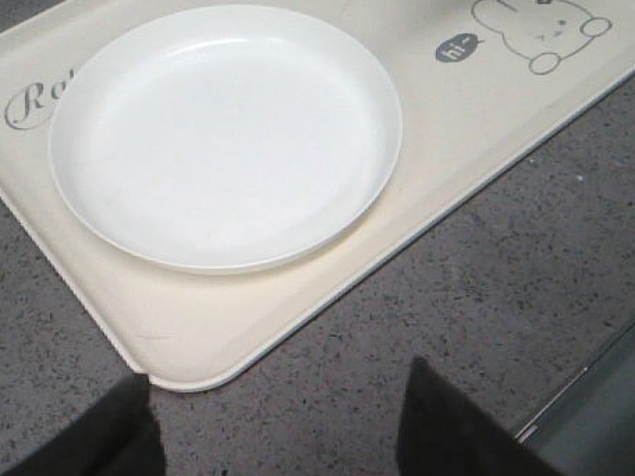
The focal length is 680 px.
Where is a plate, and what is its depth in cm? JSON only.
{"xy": [231, 132], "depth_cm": 37.6}
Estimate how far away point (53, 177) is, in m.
0.341
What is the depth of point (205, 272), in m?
0.322
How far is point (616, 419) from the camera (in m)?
0.284
